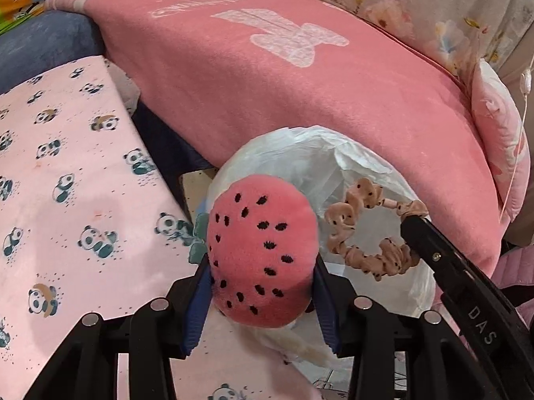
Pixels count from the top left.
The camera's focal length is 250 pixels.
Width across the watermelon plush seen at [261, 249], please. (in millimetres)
It measures about 50 mm.
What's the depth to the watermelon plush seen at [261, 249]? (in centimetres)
Depth: 9.8 cm.
